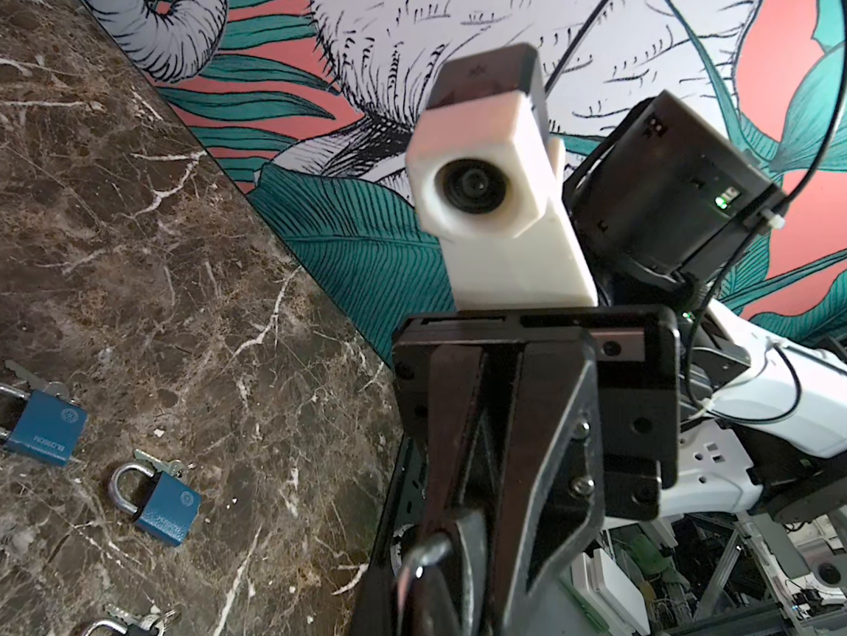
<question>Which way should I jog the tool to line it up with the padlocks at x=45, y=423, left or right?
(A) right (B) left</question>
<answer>(B) left</answer>
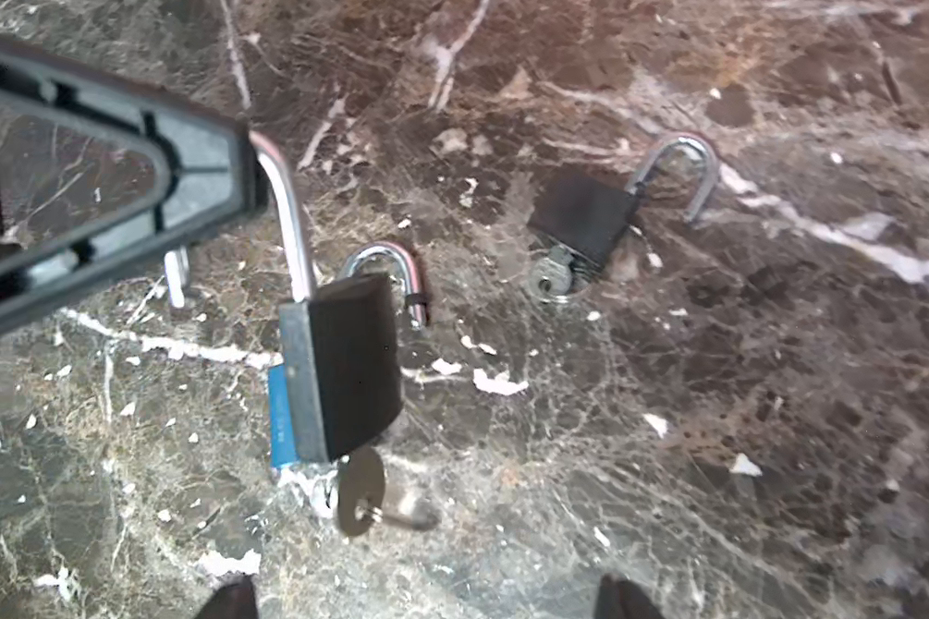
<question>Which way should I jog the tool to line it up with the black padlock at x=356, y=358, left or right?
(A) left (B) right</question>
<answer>(A) left</answer>
